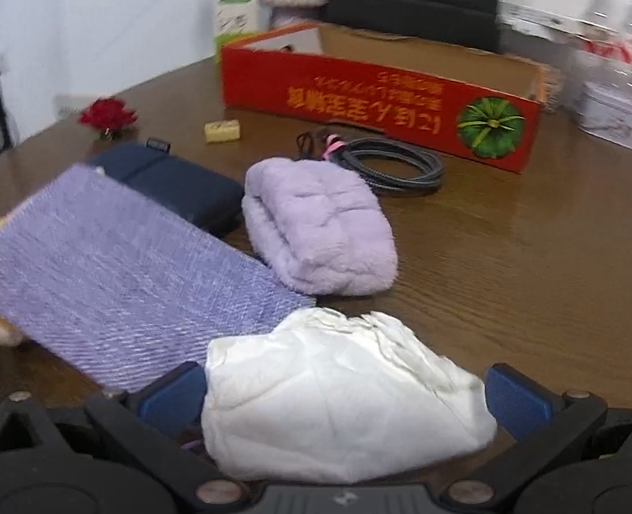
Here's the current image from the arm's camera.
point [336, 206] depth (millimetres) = 208
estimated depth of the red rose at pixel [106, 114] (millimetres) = 374
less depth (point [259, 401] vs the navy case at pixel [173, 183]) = point [259, 401]
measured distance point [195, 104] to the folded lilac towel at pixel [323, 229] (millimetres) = 342
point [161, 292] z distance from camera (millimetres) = 167
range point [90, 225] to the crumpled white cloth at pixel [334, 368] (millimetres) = 119
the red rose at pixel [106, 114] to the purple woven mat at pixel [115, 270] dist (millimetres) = 289
